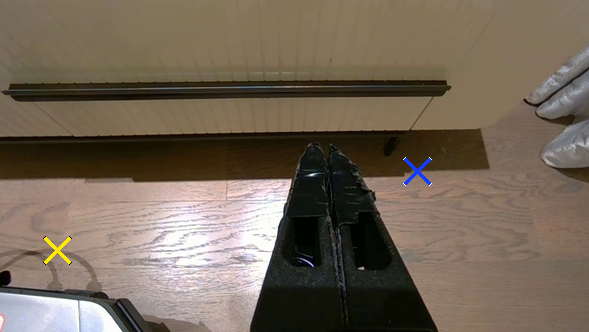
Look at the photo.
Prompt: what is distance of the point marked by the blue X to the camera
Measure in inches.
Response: 28.9

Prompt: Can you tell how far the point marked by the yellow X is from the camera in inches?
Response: 25.9

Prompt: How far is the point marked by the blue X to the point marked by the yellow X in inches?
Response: 28.8

